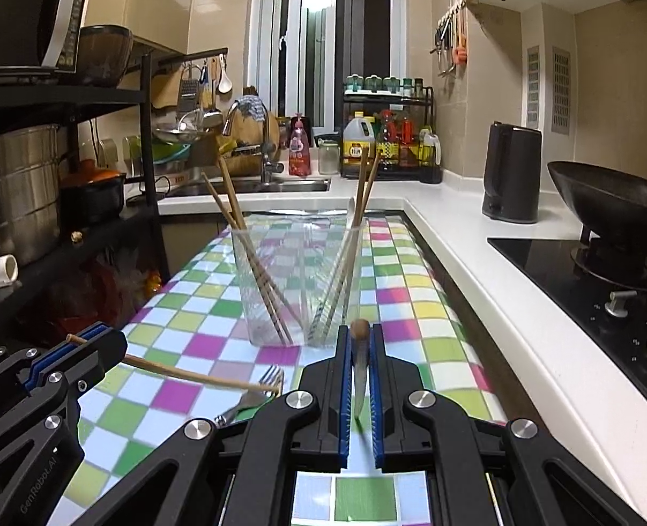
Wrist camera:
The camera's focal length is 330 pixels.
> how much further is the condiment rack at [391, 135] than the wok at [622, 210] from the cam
approx. 964 mm
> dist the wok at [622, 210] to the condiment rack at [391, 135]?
approx. 1076 mm
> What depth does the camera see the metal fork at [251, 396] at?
approx. 319 mm
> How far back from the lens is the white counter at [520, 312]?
approx. 347 mm
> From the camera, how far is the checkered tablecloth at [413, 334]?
approx. 409 mm
